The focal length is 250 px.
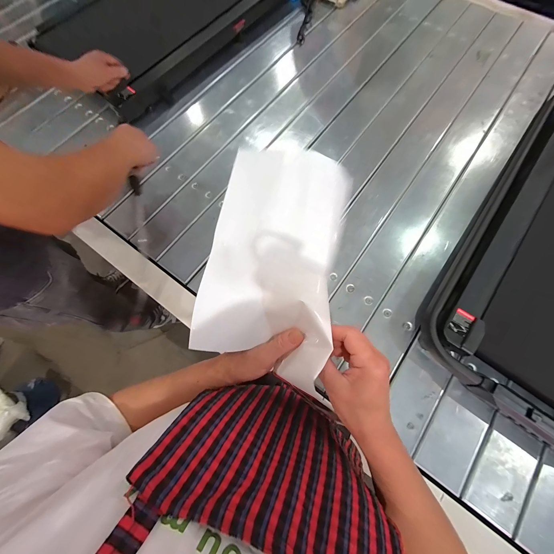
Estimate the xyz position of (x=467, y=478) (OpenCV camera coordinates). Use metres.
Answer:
(0.368, 0.389, 0.488)

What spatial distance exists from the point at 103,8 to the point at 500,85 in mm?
1525

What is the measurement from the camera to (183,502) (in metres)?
0.172

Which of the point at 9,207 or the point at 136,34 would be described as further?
the point at 136,34

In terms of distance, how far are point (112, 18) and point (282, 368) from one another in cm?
157.8

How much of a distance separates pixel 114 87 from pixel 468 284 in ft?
3.431

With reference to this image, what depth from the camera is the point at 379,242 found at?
0.648 m

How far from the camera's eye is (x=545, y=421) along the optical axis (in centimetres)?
45.6

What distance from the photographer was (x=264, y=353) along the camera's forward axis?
279 mm

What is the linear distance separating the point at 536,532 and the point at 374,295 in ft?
1.652

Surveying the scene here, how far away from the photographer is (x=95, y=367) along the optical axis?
1311 millimetres

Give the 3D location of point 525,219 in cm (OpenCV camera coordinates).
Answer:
(58.3, -13.6, 59.3)

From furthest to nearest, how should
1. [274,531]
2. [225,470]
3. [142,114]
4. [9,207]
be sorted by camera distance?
[142,114], [9,207], [225,470], [274,531]

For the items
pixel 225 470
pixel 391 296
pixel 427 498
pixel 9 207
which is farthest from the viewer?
pixel 391 296

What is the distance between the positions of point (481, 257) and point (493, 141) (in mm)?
466

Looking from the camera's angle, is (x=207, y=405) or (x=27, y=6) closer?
(x=207, y=405)

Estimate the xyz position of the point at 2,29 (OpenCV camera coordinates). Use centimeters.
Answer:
(-117.7, -106.1, 108.5)

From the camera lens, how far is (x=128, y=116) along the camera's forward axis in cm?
77.0

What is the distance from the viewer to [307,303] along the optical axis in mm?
263

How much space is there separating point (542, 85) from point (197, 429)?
1395 millimetres

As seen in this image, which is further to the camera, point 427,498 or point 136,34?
point 136,34

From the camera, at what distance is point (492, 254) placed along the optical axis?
562 millimetres

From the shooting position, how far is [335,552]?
0.171m
